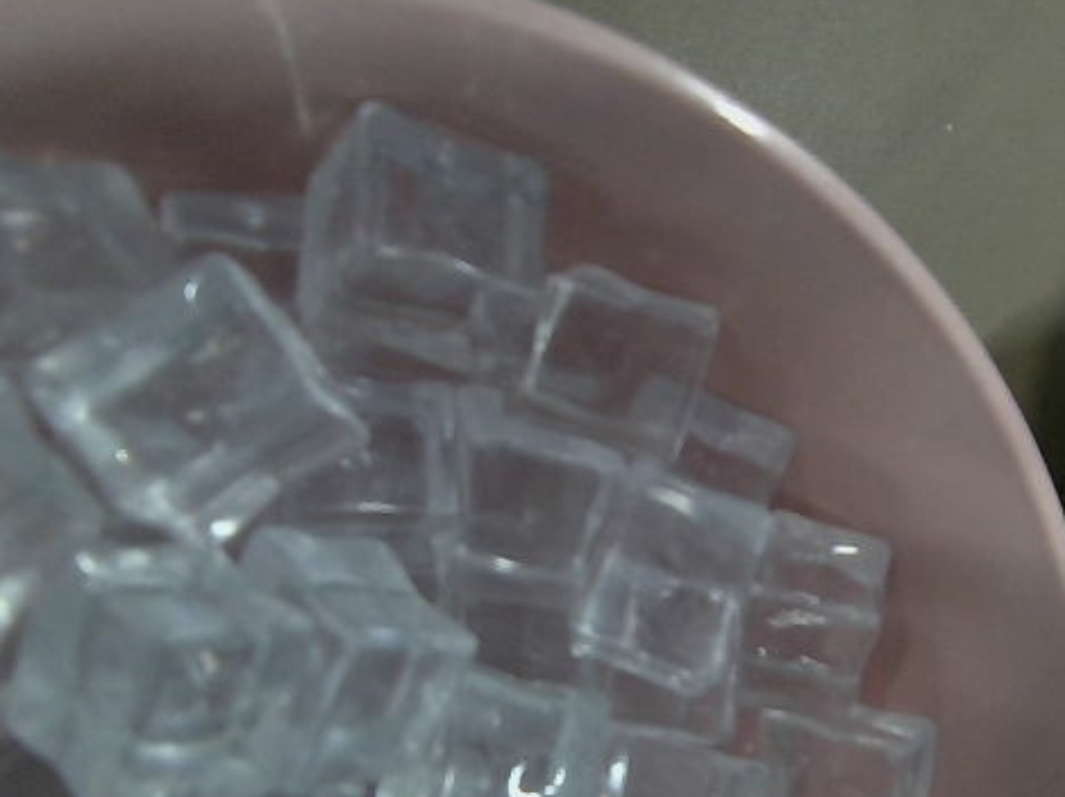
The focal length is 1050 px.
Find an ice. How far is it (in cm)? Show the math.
Position in the image: (196, 405)
Edge pixels: (94, 476), (295, 332)
Apparent size = √((295 − 94)² + (476 − 332)²) = 247 px
Physical size ≈ 2.6 cm
Distance = focal length × physical size / apparent size = 1050 × 2.6 / 247 = 11.1 cm
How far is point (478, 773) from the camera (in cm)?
13.9
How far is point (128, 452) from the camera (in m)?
0.109
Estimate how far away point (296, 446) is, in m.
0.119
